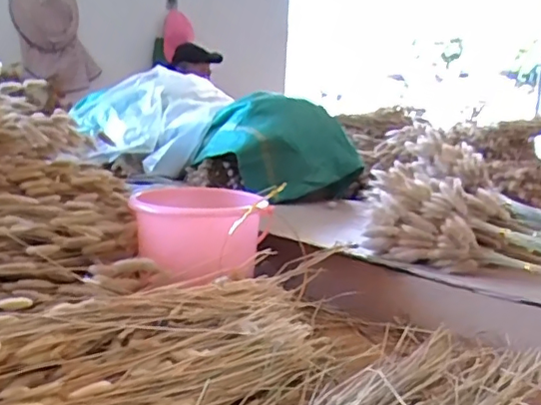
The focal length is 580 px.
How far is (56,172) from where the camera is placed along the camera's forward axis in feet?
3.23

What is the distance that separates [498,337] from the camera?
32.17 inches

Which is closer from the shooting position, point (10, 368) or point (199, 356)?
point (10, 368)

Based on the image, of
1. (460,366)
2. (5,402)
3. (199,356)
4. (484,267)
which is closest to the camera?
(5,402)

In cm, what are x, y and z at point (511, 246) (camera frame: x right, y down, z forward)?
(38.2, 7.0, 91.3)

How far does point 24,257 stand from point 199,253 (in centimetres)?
25.5

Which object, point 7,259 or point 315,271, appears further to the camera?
point 315,271

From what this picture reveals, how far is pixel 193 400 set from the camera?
0.61 metres

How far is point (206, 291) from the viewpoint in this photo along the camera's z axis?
0.75 metres

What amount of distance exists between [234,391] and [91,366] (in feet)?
0.53

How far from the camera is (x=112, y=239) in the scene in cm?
87.7

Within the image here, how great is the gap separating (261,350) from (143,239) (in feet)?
1.04

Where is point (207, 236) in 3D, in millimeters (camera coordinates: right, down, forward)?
(-96, 52, 873)

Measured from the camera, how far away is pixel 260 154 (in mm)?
1344

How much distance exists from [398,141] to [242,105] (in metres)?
0.60

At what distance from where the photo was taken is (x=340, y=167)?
58.22 inches

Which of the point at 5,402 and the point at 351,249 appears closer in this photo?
the point at 5,402

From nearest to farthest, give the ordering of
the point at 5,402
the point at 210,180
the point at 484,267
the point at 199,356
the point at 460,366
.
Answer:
the point at 5,402
the point at 199,356
the point at 460,366
the point at 484,267
the point at 210,180

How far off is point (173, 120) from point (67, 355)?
3.265 ft

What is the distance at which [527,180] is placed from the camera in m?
1.55

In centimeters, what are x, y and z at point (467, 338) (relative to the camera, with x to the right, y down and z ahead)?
(28.5, 19.7, 83.4)

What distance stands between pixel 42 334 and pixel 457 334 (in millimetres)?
565

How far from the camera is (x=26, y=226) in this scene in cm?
79.3
